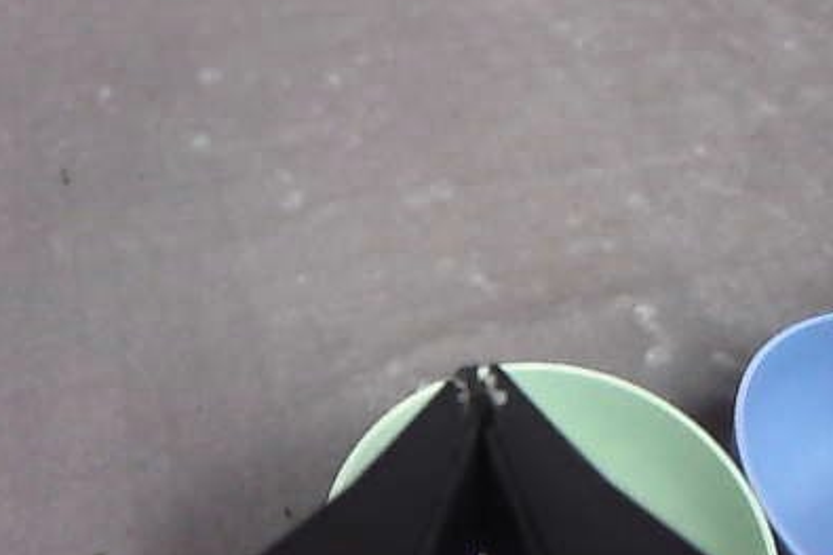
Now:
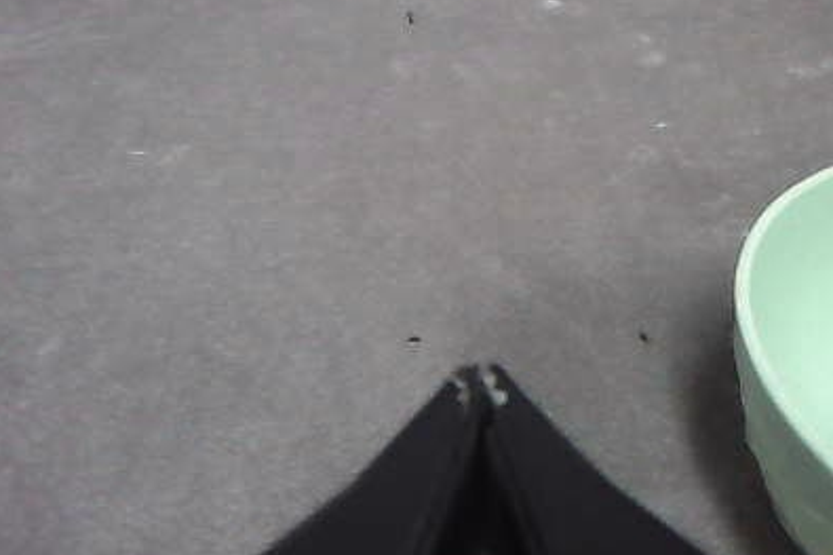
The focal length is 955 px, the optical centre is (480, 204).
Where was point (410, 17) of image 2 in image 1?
[64, 177]
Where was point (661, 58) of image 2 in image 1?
[300, 198]
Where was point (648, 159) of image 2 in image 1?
[290, 320]
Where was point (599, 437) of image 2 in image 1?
out of view
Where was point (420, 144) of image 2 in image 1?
[88, 338]
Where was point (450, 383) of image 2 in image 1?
on the gripper
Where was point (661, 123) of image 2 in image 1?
[300, 278]
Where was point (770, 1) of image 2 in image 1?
[390, 118]
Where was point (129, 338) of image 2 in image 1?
out of view
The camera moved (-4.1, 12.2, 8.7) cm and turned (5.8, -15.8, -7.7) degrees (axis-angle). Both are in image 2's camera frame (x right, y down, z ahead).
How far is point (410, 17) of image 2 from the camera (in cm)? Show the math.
In image 1: (64, 177)
Lens distortion: small
Without the rotation = (64, 177) rotated by (-5.8, 15.8, 7.7) degrees = (350, 238)
Disparity in y = 238 − 17 = 221 px
Pixels from centre = 238 − 204 = 34 px
Depth = (focal length × move down − pixels from centre × move ahead) ÷ disparity = (955 × 12.2 − 34 × 8.7) ÷ 221 = (11651 − 295.8) ÷ 221 = 11355.2 ÷ 221 = 51.4 cm
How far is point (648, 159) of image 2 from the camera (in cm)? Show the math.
In image 1: (290, 320)
Lens distortion: small
Without the rotation = (290, 320) rotated by (-5.8, 15.8, 7.7) degrees = (534, 408)
Disparity in y = 408 − 159 = 249 px
Pixels from centre = 408 − 204 = 204 px
Depth = (focal length × move down − pixels from centre × move ahead) ÷ disparity = (955 × 12.2 − 204 × 8.7) ÷ 249 = (11651 − 1774.8) ÷ 249 = 9876.2 ÷ 249 = 39.7 cm
